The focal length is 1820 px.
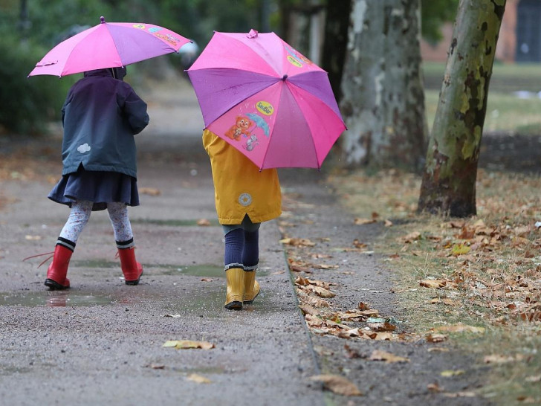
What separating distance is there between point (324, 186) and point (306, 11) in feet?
74.2

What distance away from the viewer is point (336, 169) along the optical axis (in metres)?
28.8

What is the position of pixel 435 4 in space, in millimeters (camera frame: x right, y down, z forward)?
(5649, -6796, 62625)

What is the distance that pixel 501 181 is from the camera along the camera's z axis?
2373 centimetres

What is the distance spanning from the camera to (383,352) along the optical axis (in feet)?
30.5

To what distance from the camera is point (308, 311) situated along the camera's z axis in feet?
36.9

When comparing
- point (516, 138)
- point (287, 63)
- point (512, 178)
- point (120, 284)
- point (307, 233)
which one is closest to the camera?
point (287, 63)

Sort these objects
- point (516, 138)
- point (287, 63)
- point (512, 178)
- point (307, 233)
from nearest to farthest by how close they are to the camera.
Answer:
point (287, 63) < point (307, 233) < point (512, 178) < point (516, 138)

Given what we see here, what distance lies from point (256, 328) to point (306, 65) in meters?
1.84

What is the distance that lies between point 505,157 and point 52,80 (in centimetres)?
1396

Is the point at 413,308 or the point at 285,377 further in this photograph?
the point at 413,308

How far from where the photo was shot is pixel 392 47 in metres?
27.5

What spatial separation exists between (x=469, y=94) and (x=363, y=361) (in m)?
8.78

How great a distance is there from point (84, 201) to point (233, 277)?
1984mm

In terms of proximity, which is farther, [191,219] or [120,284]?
[191,219]

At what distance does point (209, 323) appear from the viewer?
10.7 metres

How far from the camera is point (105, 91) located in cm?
1252

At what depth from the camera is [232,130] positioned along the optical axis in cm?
1070

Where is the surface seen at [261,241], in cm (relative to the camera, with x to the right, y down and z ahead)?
(-8, 36, 1697)

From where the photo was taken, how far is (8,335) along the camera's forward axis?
10297mm

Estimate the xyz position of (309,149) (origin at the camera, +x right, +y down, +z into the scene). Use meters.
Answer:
(0.23, -0.32, 10.97)

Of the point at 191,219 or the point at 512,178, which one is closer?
the point at 191,219

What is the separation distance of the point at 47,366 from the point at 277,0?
169ft
